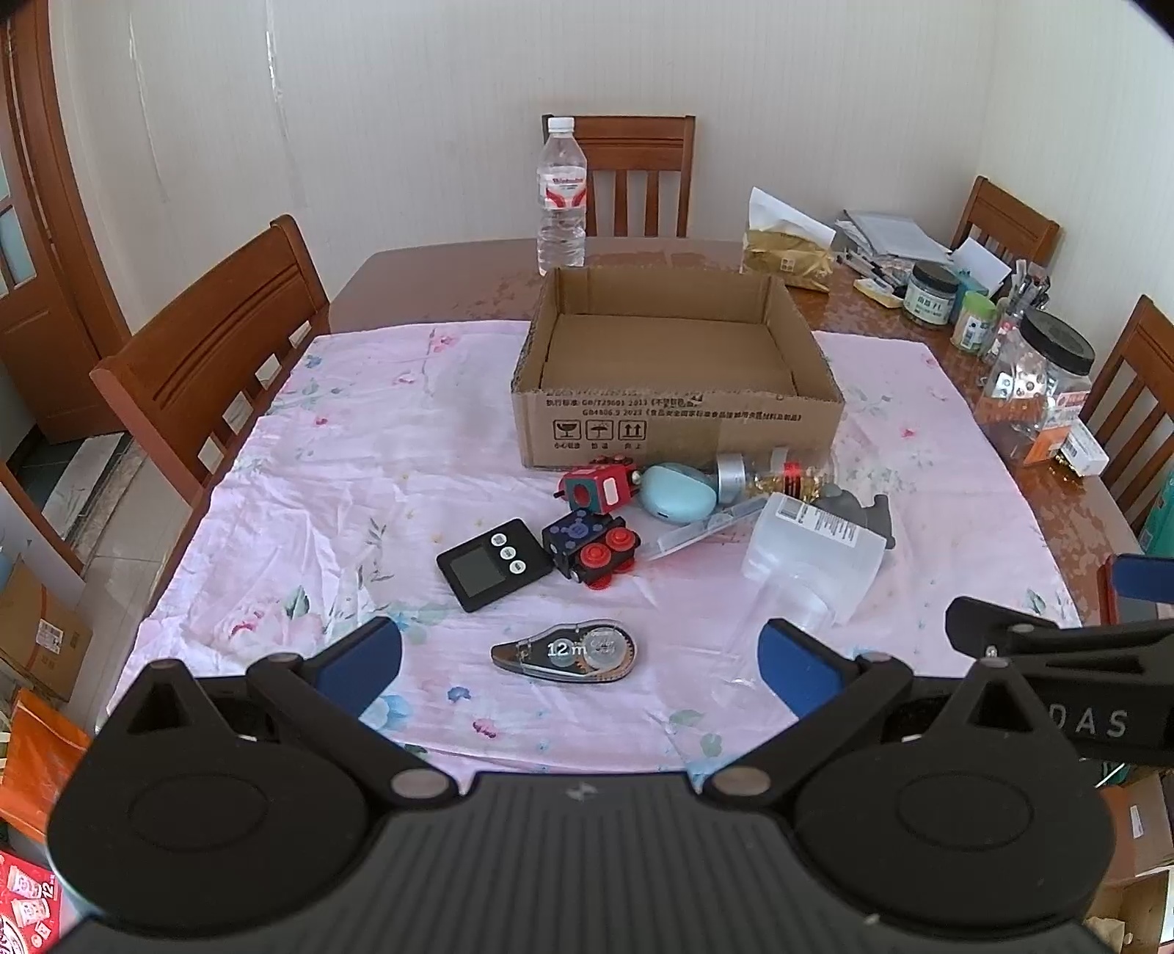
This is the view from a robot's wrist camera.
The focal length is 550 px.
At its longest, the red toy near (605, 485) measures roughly 5 centimeters.
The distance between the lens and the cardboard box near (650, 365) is 52 centimeters.
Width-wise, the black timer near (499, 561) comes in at 7 centimeters.
